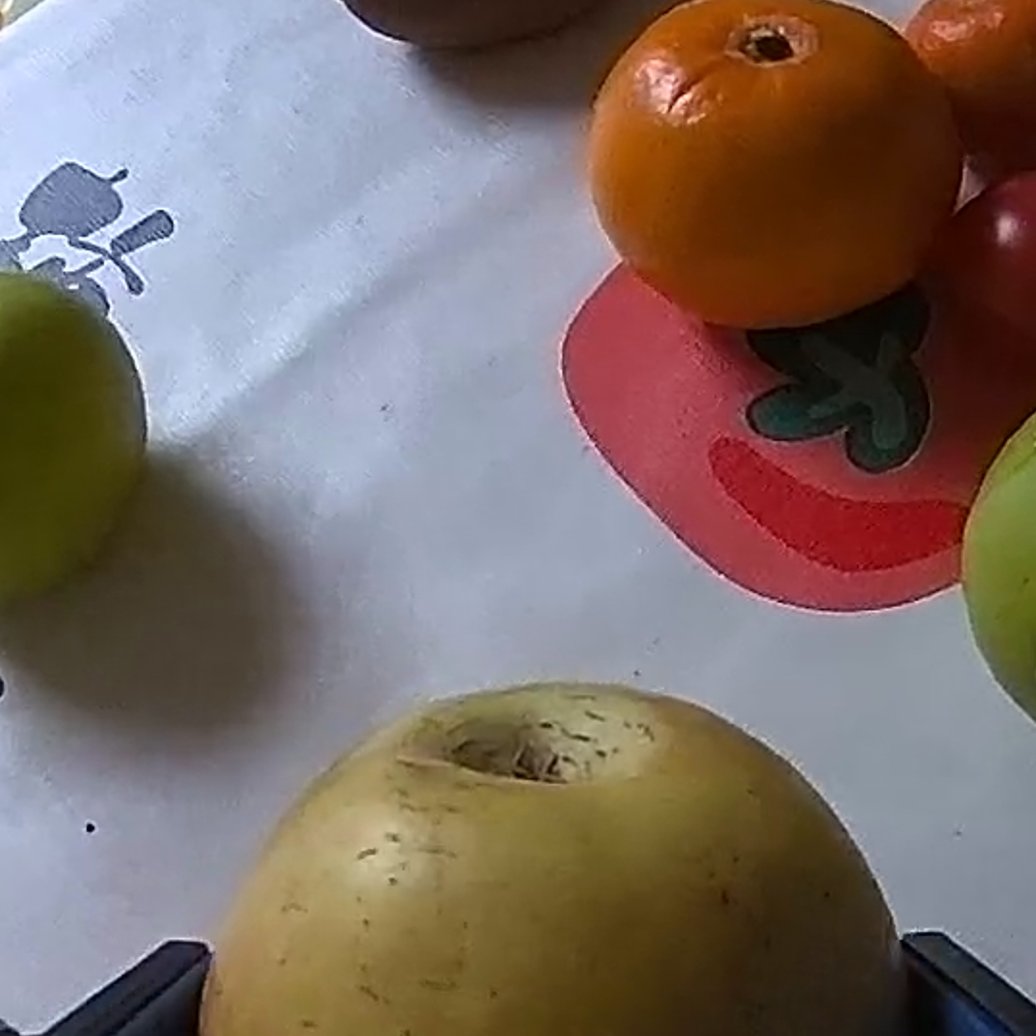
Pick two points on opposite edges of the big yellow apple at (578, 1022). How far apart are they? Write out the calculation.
Physical size: about 6.2 cm
Endpoints: (201, 1022), (900, 1022)
Size in pixels = 900 - 201 = 699 px
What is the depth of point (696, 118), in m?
0.20
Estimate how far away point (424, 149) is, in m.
0.26
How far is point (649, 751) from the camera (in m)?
0.13
